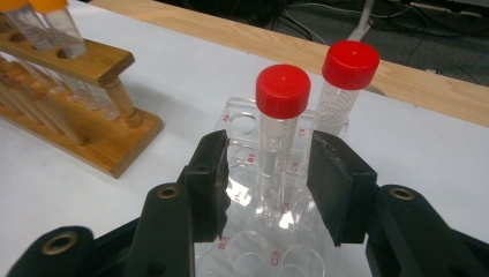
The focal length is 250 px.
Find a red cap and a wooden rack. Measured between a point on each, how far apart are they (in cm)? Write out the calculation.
Red cap: at (283, 81), depth ≈ 9.3 cm
Wooden rack: at (115, 140), depth ≈ 22.6 cm
Offset across the image ≈ 13.2 cm
Depth offset = 22.6 - 9.3 = 13.3 cm
Distance = √(offset across the image² + depth offset²) = √(13.2² + 13.3²) = 18.7 cm
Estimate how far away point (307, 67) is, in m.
0.336
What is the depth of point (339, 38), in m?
1.469
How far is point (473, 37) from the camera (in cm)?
139.4
